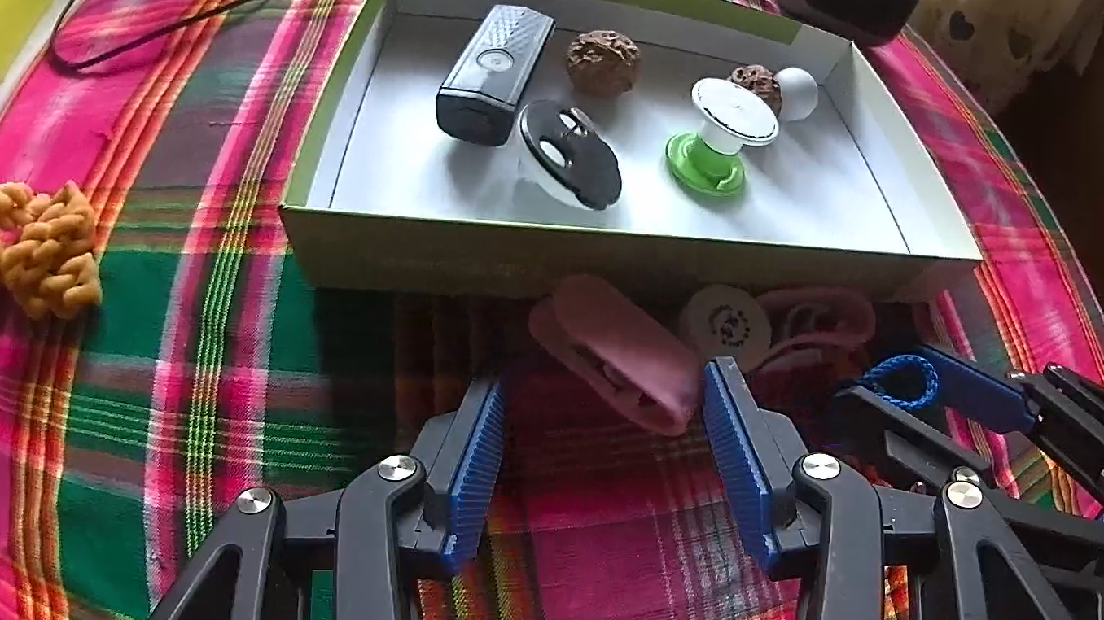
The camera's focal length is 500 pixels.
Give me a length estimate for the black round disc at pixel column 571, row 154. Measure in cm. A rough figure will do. 4cm.
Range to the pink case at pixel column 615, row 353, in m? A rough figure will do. 0.12m.
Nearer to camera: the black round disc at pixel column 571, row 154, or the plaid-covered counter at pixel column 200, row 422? The plaid-covered counter.
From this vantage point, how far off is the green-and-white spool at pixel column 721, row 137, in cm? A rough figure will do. 17cm.
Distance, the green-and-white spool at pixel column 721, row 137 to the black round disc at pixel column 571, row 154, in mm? 56mm.
